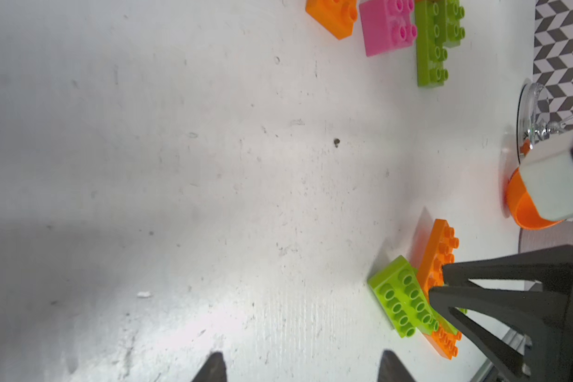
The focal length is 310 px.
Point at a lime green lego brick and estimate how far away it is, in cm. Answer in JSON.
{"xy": [396, 287], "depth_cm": 22.8}
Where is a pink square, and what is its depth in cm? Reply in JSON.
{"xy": [389, 30], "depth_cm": 20.4}
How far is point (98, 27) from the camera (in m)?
0.109
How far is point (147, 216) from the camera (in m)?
0.122
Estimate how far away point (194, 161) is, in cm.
13.5
